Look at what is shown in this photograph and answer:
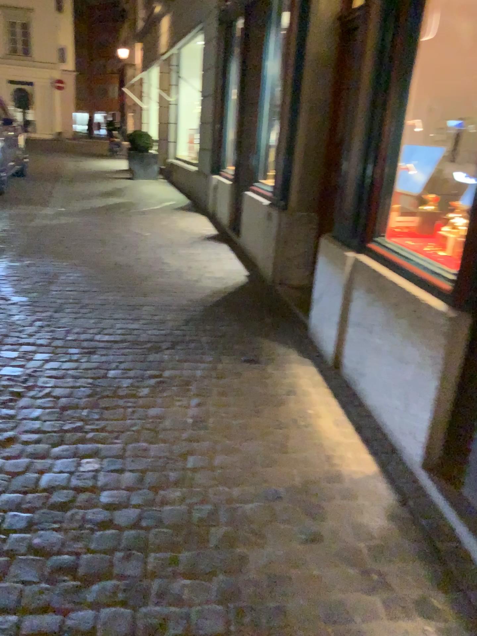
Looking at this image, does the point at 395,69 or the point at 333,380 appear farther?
the point at 333,380

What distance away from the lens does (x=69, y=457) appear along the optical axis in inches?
88.0

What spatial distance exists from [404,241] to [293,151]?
1966 mm

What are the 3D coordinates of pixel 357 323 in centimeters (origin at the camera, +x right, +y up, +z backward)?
(69, -7, -302)

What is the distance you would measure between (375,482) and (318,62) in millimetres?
3367

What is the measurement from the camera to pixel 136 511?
194 cm

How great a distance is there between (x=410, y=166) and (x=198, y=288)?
7.29 ft

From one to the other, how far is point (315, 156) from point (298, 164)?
16 centimetres

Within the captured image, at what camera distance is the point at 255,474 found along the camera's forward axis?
7.21 ft

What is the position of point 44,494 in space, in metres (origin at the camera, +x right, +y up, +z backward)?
(-0.73, -0.70, -2.00)

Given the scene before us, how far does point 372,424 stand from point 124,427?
123 centimetres

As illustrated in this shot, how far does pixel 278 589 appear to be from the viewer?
1.66 metres

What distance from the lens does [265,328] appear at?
3.81m

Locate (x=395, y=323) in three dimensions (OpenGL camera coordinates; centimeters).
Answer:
(76, -6, -255)

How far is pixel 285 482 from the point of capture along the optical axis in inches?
85.1

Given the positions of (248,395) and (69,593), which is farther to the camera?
(248,395)

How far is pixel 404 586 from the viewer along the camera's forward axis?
1.70 metres

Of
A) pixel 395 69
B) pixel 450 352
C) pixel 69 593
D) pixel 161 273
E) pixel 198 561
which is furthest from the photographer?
pixel 161 273

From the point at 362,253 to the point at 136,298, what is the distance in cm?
197

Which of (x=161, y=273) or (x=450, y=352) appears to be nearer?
(x=450, y=352)

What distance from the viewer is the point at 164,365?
124 inches

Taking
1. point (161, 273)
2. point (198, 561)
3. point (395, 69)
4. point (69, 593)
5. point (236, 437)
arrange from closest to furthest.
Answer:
point (69, 593)
point (198, 561)
point (236, 437)
point (395, 69)
point (161, 273)

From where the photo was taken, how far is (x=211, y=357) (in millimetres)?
3275
